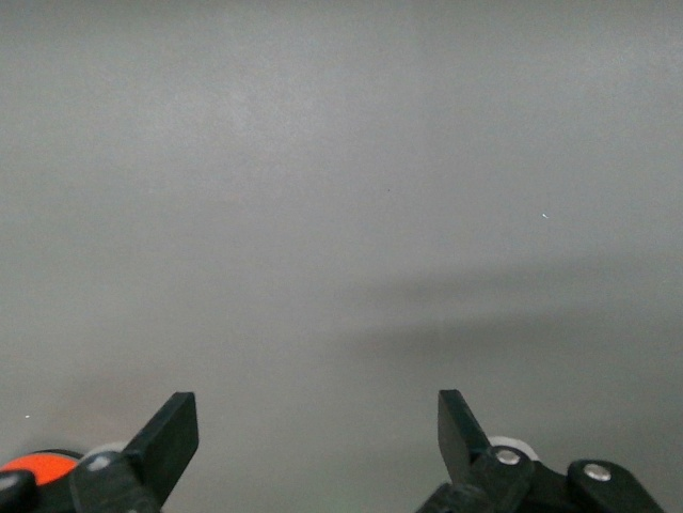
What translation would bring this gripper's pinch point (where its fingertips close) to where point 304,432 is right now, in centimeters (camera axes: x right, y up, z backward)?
(-4.3, -16.7, -38.8)

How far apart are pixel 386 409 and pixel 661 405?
14.27 inches

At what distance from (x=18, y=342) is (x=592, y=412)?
2.487 ft

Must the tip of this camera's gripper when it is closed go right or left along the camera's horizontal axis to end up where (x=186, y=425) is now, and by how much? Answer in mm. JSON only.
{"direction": "left", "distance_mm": 45}

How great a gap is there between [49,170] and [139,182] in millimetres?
108

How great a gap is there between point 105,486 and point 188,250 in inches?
17.17

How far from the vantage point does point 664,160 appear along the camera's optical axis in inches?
19.01

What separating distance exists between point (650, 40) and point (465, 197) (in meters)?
0.262

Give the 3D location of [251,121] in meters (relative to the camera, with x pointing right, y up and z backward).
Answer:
(-0.108, 0.162, -0.478)

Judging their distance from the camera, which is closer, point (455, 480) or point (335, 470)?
point (455, 480)

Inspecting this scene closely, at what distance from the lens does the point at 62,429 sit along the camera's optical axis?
554 mm

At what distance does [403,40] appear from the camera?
46.0 cm

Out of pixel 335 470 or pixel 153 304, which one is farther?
pixel 335 470

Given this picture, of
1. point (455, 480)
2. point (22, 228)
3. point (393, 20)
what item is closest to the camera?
point (455, 480)

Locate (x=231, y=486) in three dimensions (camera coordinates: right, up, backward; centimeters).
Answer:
(-15.8, -31.3, -57.0)

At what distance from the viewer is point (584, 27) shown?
1.496 ft

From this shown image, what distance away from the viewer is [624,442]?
0.553m

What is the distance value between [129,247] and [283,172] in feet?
0.696

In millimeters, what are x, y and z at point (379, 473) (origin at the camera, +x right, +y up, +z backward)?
(47, -292, -564)

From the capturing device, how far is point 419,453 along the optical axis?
21.95 inches

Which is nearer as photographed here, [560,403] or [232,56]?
[232,56]

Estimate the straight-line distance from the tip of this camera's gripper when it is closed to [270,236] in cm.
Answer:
36.0

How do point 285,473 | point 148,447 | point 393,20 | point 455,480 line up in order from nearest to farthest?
point 148,447 < point 455,480 < point 393,20 < point 285,473

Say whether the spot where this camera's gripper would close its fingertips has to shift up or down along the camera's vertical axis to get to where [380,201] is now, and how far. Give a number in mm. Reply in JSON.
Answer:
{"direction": "up", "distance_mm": 133}

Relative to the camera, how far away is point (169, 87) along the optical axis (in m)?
0.471

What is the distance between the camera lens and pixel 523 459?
106 mm

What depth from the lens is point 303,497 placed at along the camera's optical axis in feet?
1.877
